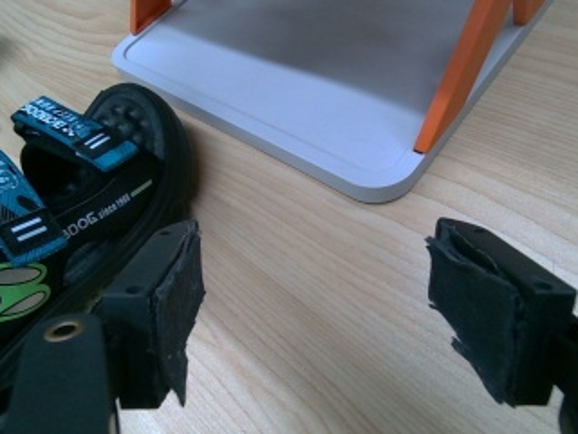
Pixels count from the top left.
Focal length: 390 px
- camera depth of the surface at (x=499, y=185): 18.5 cm.
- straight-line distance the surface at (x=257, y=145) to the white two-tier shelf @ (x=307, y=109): 3.5 cm.
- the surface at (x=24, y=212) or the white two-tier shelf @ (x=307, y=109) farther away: The white two-tier shelf @ (x=307, y=109).
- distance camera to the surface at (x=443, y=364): 15.1 cm.
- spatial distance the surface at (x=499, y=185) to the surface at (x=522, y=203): 1.3 cm.
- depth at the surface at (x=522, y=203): 17.8 cm.
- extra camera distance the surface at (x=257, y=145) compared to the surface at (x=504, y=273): 14.6 cm.
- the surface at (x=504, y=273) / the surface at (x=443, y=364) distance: 9.0 cm.
